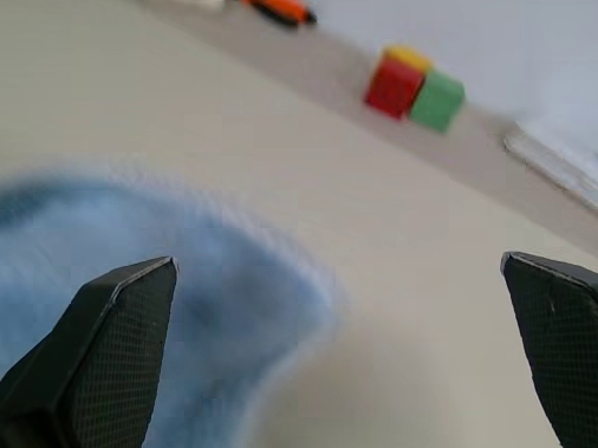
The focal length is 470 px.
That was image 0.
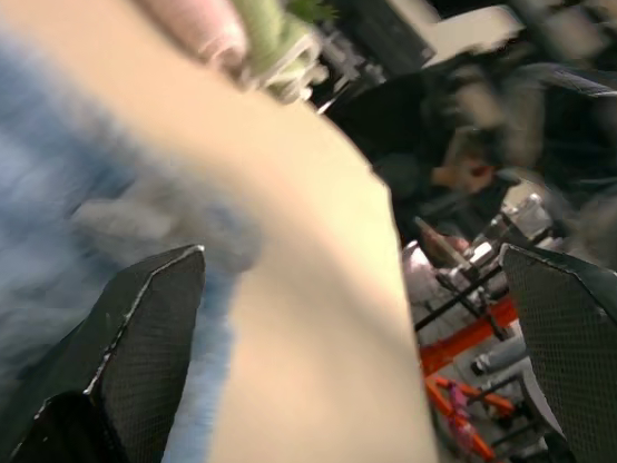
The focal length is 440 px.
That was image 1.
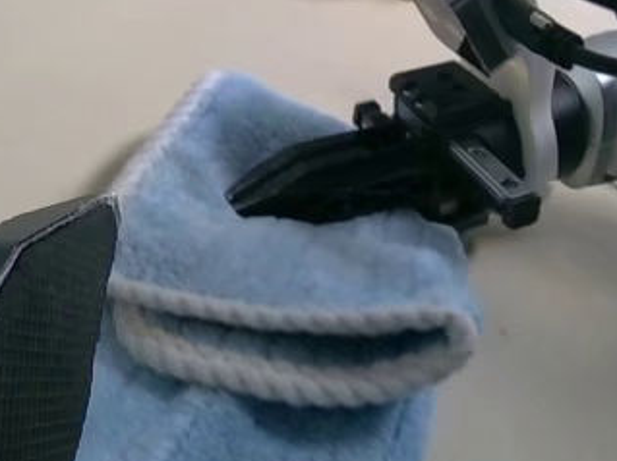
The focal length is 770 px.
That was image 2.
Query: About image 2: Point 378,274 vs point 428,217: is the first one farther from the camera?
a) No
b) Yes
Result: a)
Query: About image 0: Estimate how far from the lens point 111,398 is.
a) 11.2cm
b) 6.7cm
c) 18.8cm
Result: b)
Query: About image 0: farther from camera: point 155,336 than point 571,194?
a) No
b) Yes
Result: a)
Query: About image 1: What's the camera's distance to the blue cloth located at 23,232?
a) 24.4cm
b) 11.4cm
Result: b)
